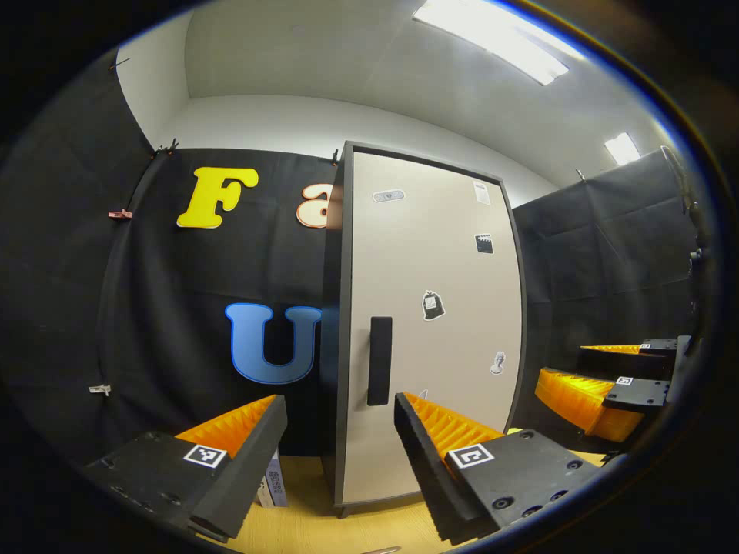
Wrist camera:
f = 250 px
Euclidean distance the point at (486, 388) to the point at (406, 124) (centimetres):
185.0
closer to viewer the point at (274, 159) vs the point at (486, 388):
point at (486, 388)
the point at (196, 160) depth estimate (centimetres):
78.3
